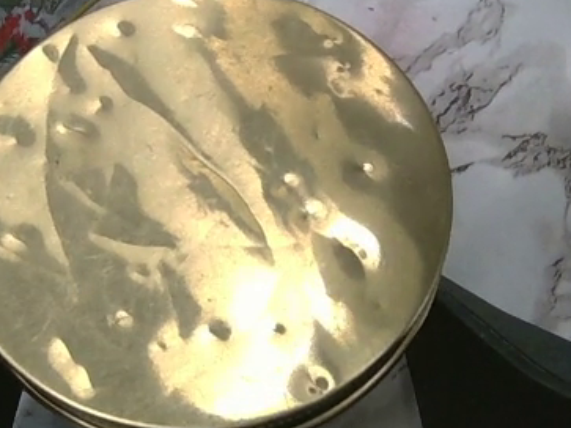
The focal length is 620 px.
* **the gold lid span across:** 7.9 centimeters
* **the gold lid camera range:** 9.6 centimeters
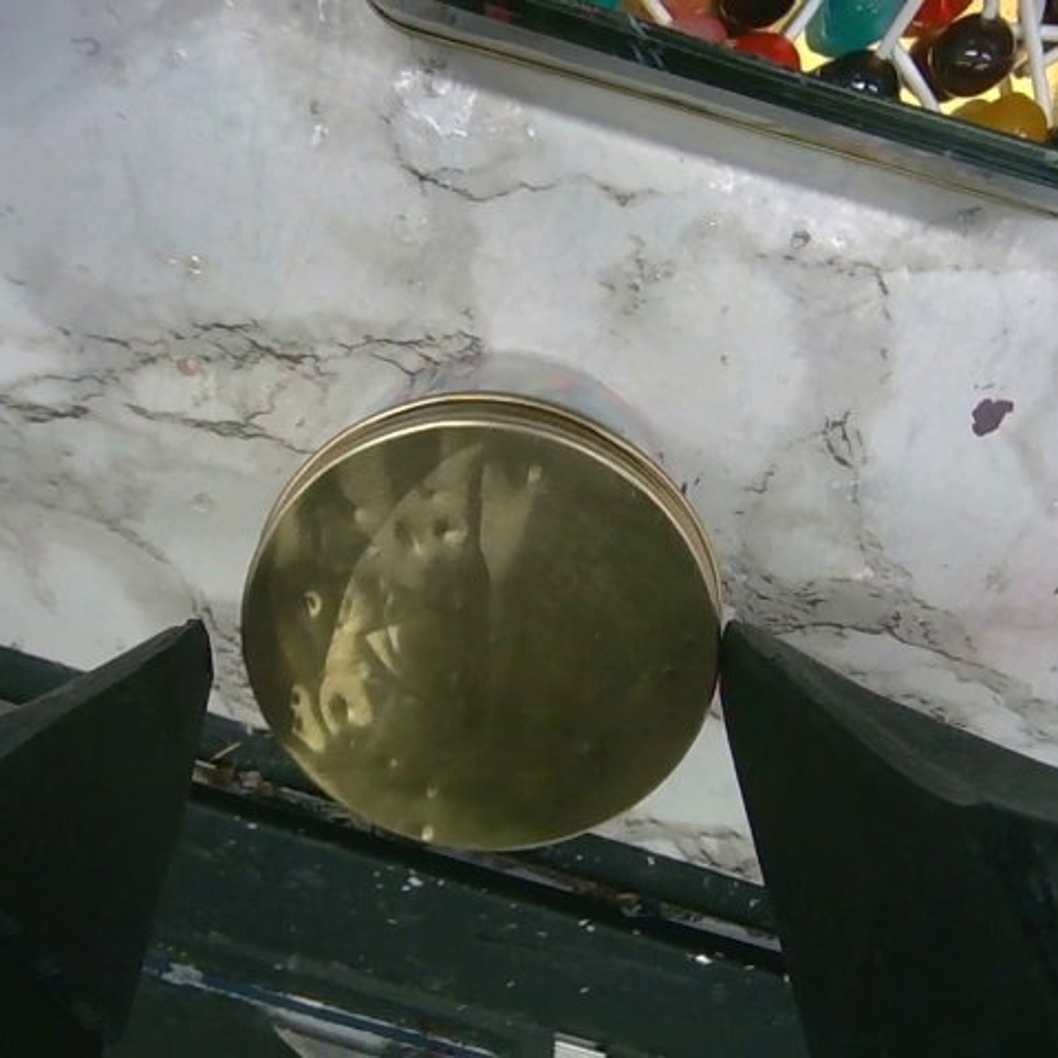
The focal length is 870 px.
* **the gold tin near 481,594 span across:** 8.4 centimeters
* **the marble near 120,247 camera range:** 19.4 centimeters
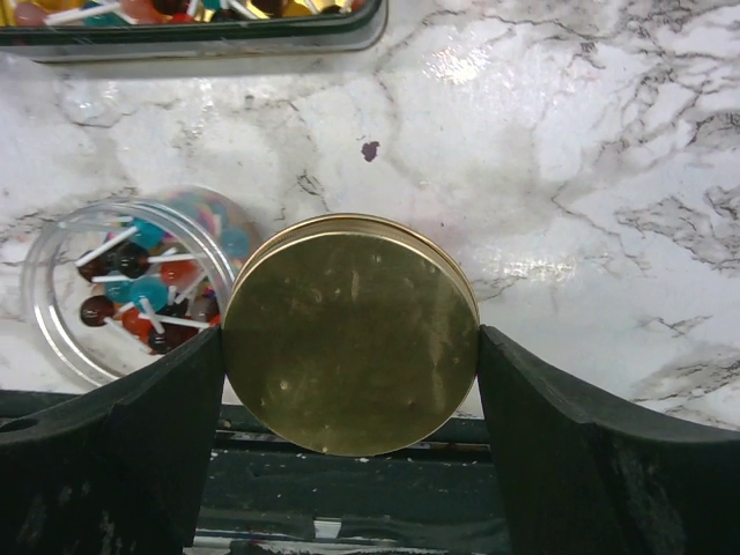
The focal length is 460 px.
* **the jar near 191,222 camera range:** 17.9 centimeters
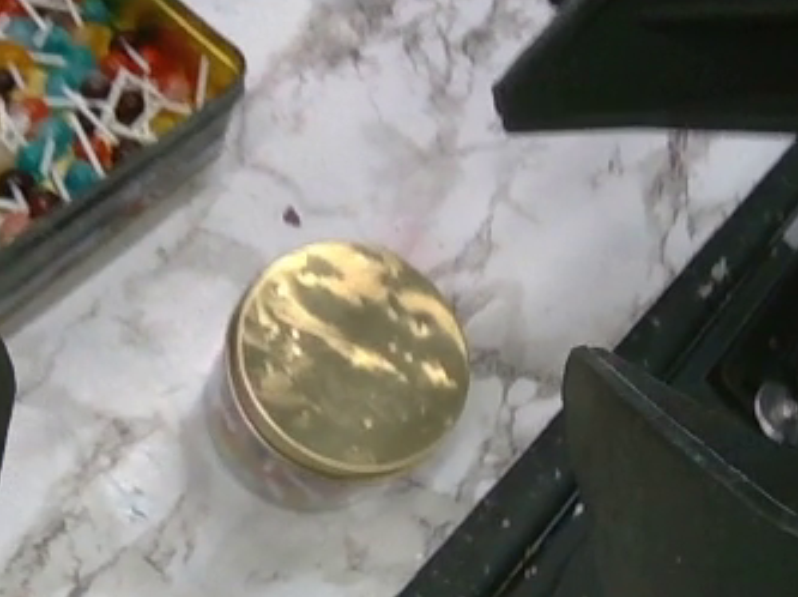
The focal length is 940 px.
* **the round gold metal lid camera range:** 31.1 centimeters
